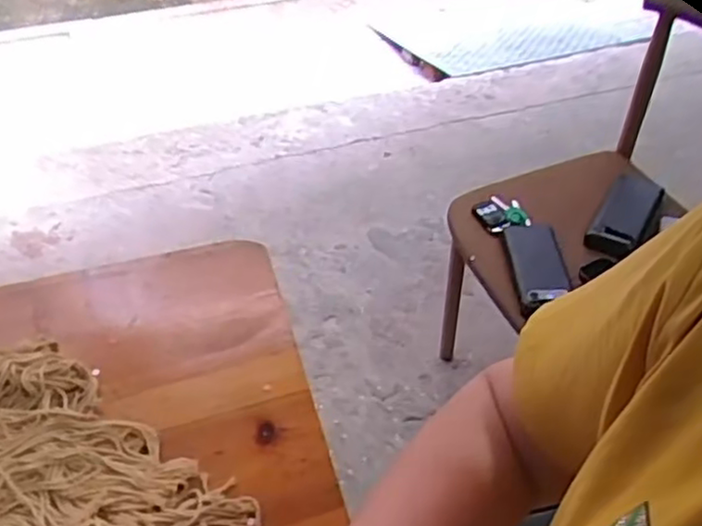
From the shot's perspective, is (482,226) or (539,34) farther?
(539,34)

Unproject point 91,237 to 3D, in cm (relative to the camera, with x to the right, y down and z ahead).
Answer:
(-58.2, -5.7, 153.1)

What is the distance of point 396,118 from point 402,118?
0.016m

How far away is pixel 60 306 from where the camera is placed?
1.734ft

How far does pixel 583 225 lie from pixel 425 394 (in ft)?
1.466

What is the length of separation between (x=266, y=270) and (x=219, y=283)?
3.9 cm

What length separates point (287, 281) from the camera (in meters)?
1.456

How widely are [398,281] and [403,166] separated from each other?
41.2cm

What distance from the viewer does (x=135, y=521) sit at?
15.16 inches

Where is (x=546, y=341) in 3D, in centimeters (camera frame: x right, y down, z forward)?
(10.7, 4.3, 37.3)

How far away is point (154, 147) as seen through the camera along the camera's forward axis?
1742 mm

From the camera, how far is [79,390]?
45.5 centimetres

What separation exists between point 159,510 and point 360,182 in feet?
4.474

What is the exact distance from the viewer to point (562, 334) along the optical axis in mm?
361

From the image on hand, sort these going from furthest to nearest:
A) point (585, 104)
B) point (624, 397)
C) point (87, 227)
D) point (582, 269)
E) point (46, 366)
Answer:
point (585, 104) → point (87, 227) → point (582, 269) → point (46, 366) → point (624, 397)

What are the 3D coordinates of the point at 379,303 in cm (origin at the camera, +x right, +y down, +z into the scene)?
(5.9, 8.4, 142.1)

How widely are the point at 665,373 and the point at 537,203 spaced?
809mm

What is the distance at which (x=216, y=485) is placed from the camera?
43.2 centimetres

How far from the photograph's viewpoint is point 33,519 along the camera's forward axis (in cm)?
38.4

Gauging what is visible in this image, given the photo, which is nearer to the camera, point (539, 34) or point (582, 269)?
point (582, 269)

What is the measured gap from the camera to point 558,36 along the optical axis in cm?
225.3

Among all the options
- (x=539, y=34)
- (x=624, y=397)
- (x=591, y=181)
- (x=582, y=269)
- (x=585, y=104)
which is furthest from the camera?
(x=539, y=34)
